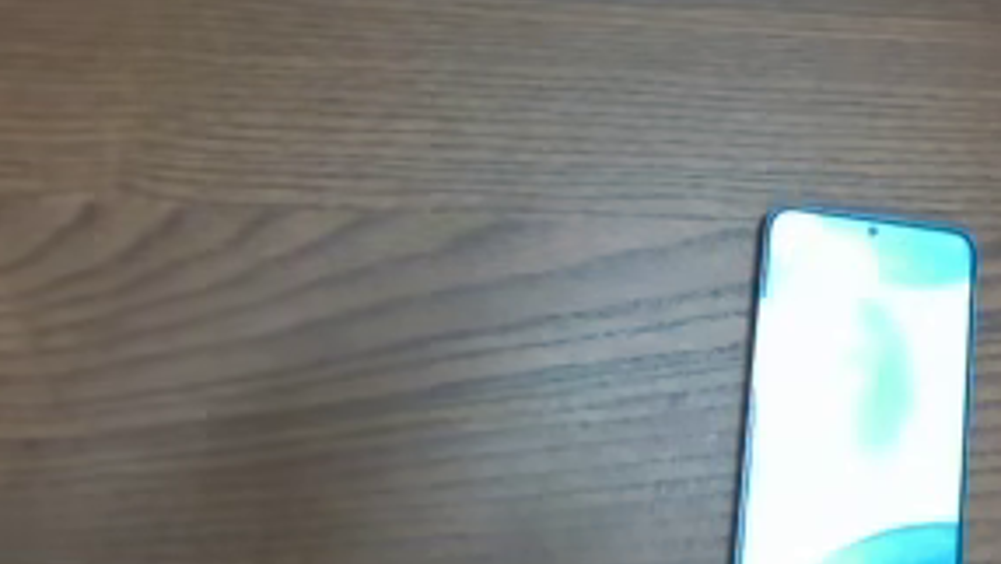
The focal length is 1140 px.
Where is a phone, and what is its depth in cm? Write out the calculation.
Pixel: (866, 313)
Edge pixels: (746, 444), (963, 463)
Apparent span = √((963 - 746)² + (463 - 444)²) = 218 px
Real span ≈ 7.4 cm
Distance = focal length × real span / apparent span = 1140 × 7.4 / 218 = 38.7 cm
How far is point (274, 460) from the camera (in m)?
0.378
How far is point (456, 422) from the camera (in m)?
0.384
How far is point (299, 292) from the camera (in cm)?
39.1
